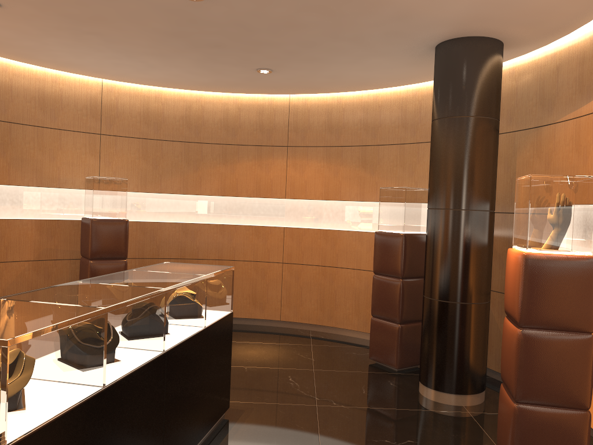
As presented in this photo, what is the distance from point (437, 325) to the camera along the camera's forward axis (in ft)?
15.5

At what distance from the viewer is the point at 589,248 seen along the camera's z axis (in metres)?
3.23

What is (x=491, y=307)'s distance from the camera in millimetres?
5471

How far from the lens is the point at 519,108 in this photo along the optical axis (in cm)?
518

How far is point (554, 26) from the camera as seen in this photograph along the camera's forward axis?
4.24m

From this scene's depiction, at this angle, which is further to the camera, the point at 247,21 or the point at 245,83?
the point at 245,83

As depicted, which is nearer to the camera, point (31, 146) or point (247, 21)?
point (247, 21)

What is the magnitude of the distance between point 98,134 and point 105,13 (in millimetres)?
2729

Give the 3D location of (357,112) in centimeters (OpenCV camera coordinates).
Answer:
(82, -149, 694)

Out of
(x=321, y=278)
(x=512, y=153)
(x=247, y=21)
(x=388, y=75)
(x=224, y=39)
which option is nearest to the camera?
(x=247, y=21)

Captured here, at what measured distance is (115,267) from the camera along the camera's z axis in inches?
244

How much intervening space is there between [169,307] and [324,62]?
3.55 metres

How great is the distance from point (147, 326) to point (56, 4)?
9.85 ft

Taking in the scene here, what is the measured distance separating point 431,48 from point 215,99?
11.3 ft

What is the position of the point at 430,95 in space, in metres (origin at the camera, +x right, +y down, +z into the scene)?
(1.64, -1.54, 6.26)

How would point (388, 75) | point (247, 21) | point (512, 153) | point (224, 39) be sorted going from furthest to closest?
point (388, 75) > point (512, 153) > point (224, 39) > point (247, 21)

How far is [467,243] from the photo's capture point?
4596 millimetres

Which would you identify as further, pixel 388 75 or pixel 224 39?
pixel 388 75

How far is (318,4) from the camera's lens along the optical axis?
399 centimetres

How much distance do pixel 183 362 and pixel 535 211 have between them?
2439mm

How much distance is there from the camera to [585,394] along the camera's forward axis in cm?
322

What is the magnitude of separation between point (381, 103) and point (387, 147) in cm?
59

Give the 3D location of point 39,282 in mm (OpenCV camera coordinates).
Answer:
(-3233, 753, 6450)
